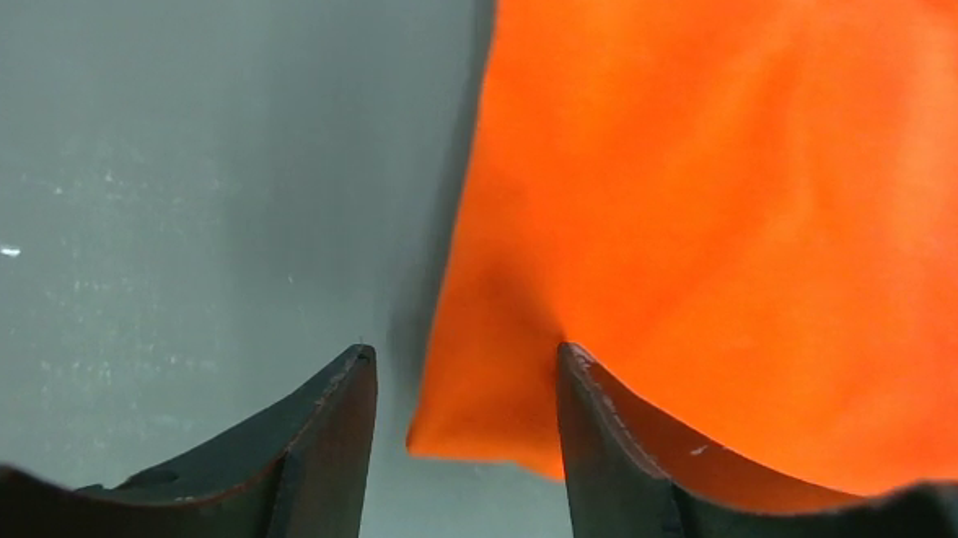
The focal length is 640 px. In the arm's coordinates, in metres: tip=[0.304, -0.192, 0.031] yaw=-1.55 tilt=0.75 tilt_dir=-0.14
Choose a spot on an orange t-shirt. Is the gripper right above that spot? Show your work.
Orange t-shirt: pixel (717, 196)
Going straight down, the gripper lands at: (458, 350)
Error right in the picture ≈ 0.063 m
Error up in the picture ≈ 0.037 m
Picture right, in the arm's axes = (cos(yaw), sin(yaw)) = (cos(-1.55), sin(-1.55)) = (0.021, -1.000)
Picture up, in the arm's axes = (-sin(yaw), cos(yaw)) = (1.000, 0.021)
Move = error right × picture right + error up × picture up = 0.063 × (0.021, -1.000) + 0.037 × (1.000, 0.021) = (0.038, -0.062) m
New position = tip + move = (0.304, -0.192) + (0.038, -0.062) = (0.342, -0.254) m
Length of the move = √(0.038² + (-0.062)²) = 0.073 m
Lined up (within 0.02 m)? 0.073 ≥ 0.02, so no
